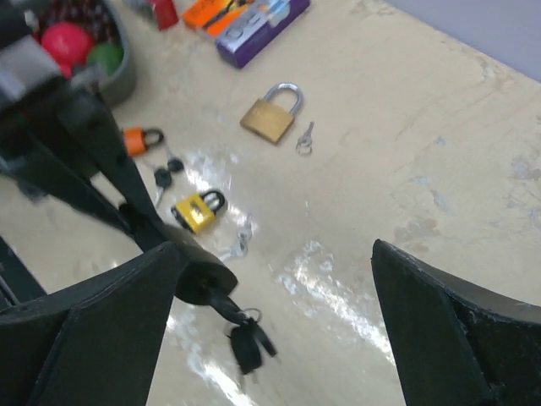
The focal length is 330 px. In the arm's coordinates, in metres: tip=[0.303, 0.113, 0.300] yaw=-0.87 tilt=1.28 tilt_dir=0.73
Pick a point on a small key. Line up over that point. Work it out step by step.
Small key: pixel (304, 139)
Where the gripper would land: (295, 312)
Error right in the image ~ 0.018 m
Error up in the image ~ 0.244 m
Image right, in the arm's axes = (cos(yaw), sin(yaw)) = (cos(-0.87), sin(-0.87)) = (0.645, -0.764)
Image up, in the arm's axes = (-sin(yaw), cos(yaw)) = (0.764, 0.645)
Move = error right * image right + error up * image up = 0.018 * (0.645, -0.764) + 0.244 * (0.764, 0.645) = (0.198, 0.144) m
Goal = tip + move = (0.303, 0.113) + (0.198, 0.144) = (0.501, 0.257) m
Length of the move = sqrt(0.198**2 + 0.144**2) = 0.245 m
Lined up to begin with (within 0.02 m)? 0.245 >= 0.02, so no
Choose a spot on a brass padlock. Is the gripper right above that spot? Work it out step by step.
Brass padlock: pixel (272, 114)
Where the gripper would land: (295, 312)
Error right in the image ~ -0.028 m
Error up in the image ~ 0.276 m
Image right, in the arm's axes = (cos(yaw), sin(yaw)) = (cos(-0.87), sin(-0.87)) = (0.645, -0.764)
Image up, in the arm's axes = (-sin(yaw), cos(yaw)) = (0.764, 0.645)
Move = error right * image right + error up * image up = -0.028 * (0.645, -0.764) + 0.276 * (0.764, 0.645) = (0.193, 0.199) m
Goal = tip + move = (0.303, 0.113) + (0.193, 0.199) = (0.496, 0.312) m
Length of the move = sqrt(0.193**2 + 0.199**2) = 0.277 m
Lined up (within 0.02 m)? 0.277 >= 0.02, so no
